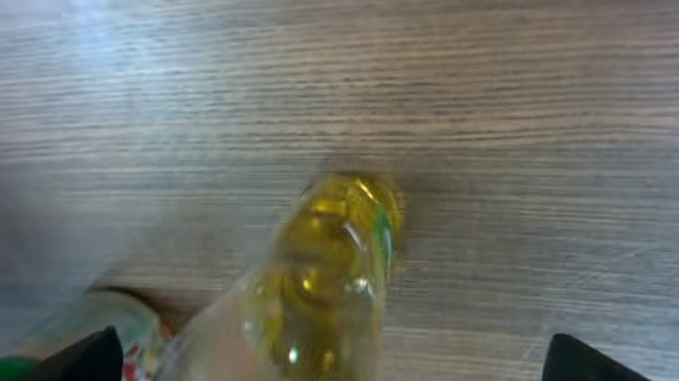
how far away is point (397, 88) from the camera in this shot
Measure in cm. Around 18.8 cm.
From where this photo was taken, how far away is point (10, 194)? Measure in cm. Around 23.0 cm.
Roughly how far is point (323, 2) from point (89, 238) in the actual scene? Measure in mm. Around 160 mm.
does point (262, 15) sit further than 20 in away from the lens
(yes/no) No.
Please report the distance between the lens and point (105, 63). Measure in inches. Around 8.1 in.
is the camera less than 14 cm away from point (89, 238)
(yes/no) No.
